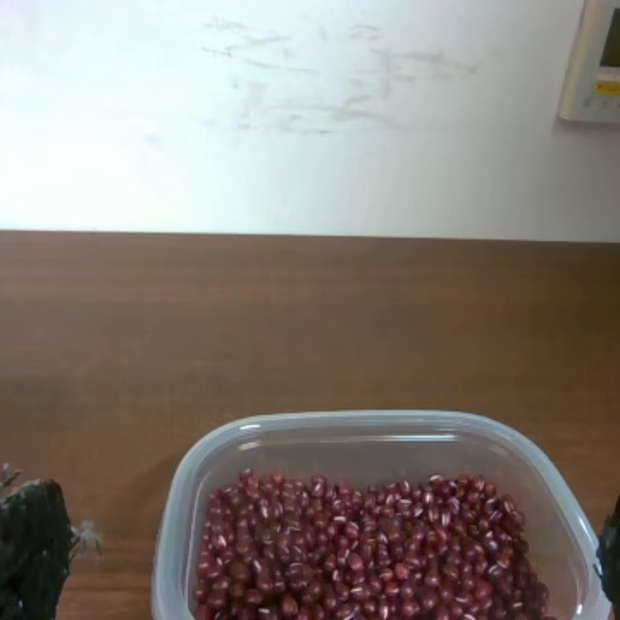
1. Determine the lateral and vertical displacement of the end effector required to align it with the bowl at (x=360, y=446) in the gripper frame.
Move 0.7 centimeters to the right and 9.5 centimeters down.
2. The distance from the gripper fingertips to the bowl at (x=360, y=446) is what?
Estimated at 16.7 centimeters.
